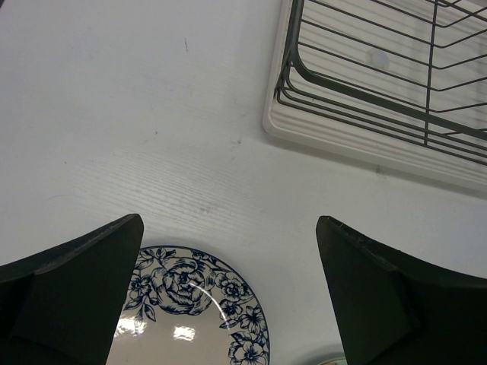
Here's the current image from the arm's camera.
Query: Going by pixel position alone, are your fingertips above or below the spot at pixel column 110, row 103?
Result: Below.
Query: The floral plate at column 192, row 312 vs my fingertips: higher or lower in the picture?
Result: Lower.
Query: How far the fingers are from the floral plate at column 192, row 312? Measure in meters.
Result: 0.198 m.
